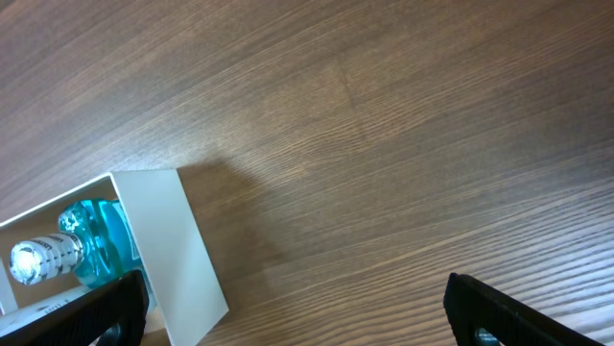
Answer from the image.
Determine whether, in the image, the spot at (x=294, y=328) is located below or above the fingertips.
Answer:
below
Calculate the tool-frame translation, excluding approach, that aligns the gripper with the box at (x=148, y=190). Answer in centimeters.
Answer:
left by 16.2, down by 7.9
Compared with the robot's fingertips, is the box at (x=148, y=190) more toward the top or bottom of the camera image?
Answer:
top
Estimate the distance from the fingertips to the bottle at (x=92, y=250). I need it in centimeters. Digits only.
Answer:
23.7
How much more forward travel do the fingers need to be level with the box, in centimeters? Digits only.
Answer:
21.0
